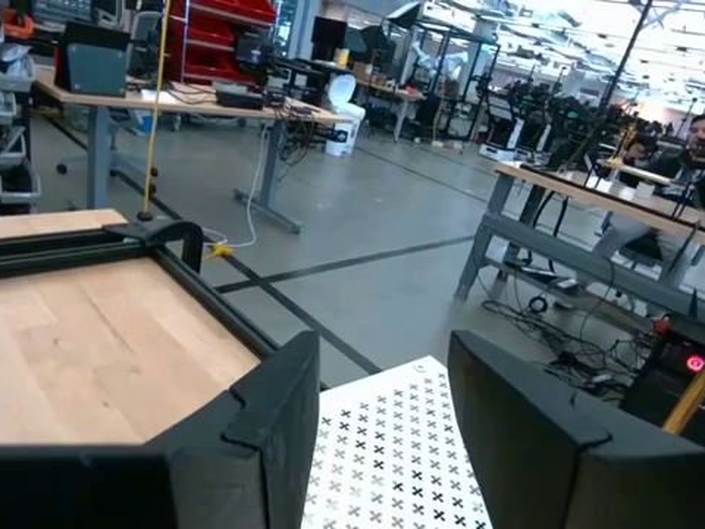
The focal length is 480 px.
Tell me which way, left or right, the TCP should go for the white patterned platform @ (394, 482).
right

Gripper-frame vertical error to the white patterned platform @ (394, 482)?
down 146 mm

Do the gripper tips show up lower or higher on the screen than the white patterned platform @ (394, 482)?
higher

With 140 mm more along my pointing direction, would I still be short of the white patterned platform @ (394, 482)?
no

